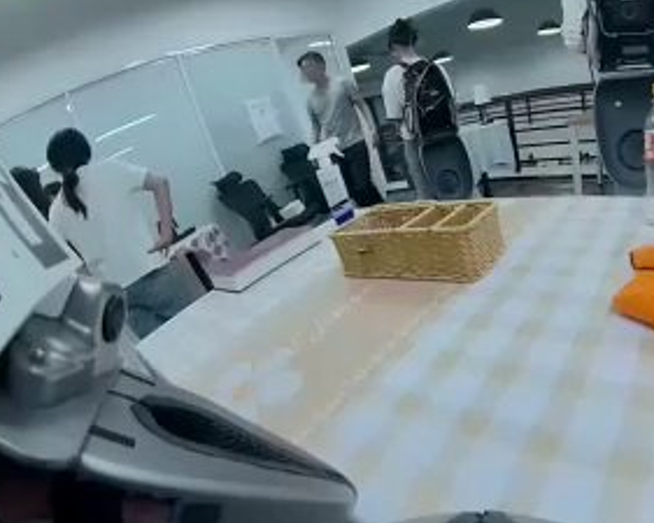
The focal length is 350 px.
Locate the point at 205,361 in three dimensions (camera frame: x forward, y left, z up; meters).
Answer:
(0.640, 0.217, -0.163)

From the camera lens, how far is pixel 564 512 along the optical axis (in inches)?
6.08

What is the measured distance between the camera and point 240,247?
3944 mm

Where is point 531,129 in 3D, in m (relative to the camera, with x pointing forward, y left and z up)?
(3.665, -2.213, 1.685)

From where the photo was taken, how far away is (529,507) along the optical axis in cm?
17.2

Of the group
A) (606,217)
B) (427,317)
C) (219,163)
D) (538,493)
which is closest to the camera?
(538,493)

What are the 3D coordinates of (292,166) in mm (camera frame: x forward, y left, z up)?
(4218, 407, 1047)

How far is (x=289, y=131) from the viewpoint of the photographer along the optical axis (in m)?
4.414

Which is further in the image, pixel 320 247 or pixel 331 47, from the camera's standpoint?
pixel 331 47

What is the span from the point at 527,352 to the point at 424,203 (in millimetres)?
401

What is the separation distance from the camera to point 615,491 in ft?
0.474

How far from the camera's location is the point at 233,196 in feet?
12.432

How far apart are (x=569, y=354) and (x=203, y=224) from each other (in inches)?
148.56

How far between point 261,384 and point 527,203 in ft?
2.211

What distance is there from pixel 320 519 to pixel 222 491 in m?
0.042

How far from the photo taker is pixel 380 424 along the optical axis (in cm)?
32.0

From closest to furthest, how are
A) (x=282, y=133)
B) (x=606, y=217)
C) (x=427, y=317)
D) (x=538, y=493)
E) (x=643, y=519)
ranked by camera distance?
(x=643, y=519)
(x=538, y=493)
(x=427, y=317)
(x=606, y=217)
(x=282, y=133)

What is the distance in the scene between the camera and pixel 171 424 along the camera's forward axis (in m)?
0.142

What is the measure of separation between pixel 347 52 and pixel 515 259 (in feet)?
16.919

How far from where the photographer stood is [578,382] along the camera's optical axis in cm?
24.6

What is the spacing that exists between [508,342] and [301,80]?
4.774 m

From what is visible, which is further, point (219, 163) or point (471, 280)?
point (219, 163)

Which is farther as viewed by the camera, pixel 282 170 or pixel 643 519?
pixel 282 170
